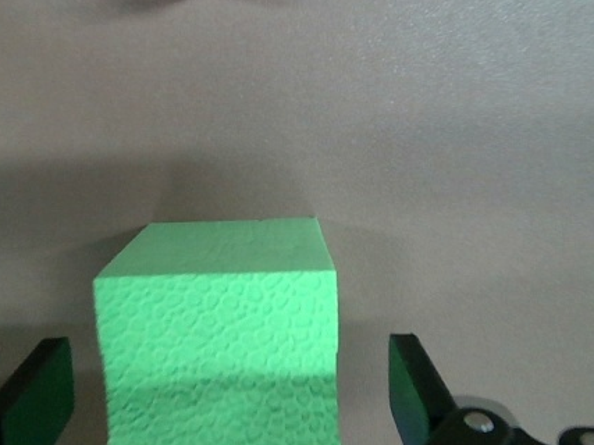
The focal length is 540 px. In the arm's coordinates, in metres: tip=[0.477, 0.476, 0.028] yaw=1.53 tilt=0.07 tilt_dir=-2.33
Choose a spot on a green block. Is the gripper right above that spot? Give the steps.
Green block: at (219, 349)
Where the gripper would land: (230, 345)
Error right in the picture ≈ 0.001 m
Error up in the picture ≈ 0.012 m
Picture right, in the arm's axes = (cos(yaw), sin(yaw)) = (cos(1.53), sin(1.53)) = (0.041, 0.999)
Picture up, in the arm's axes = (-sin(yaw), cos(yaw)) = (-0.999, 0.041)
Move = error right × picture right + error up × picture up = 0.001 × (0.041, 0.999) + 0.012 × (-0.999, 0.041) = (-0.012, 0.001) m
Target = tip + move = (0.477, 0.476) + (-0.012, 0.001) = (0.465, 0.477) m
Distance to move = √((-0.012)² + 0.001²) = 0.012 m
Lined up (within 0.02 m)? 0.012 < 0.02, so yes
